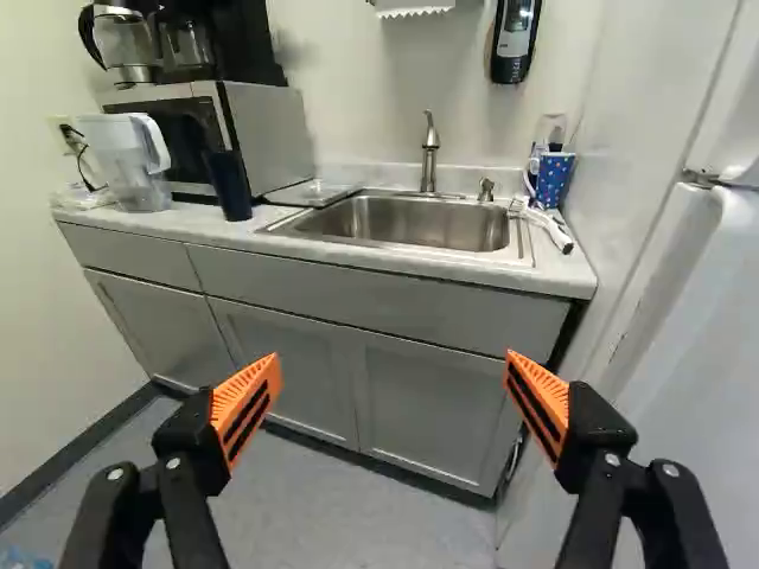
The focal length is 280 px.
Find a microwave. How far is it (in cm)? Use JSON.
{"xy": [267, 127], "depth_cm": 87.0}
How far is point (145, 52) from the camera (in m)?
0.789
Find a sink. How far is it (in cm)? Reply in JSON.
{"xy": [416, 222], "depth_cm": 92.9}
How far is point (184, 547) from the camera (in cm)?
7.8
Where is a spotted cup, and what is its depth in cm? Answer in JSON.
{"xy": [553, 179], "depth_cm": 75.2}
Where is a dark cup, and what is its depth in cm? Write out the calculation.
Location: (230, 187)
Endpoints: (216, 190), (246, 180)
Size in pixels = sqrt((246 - 216)^2 + (190 - 180)^2) = 32 px
Actual size: about 7.6 cm
Depth = focal length * actual size / size in pixels = 280 * 7.6 / 32 = 66.5 cm
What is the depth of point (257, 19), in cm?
79.2
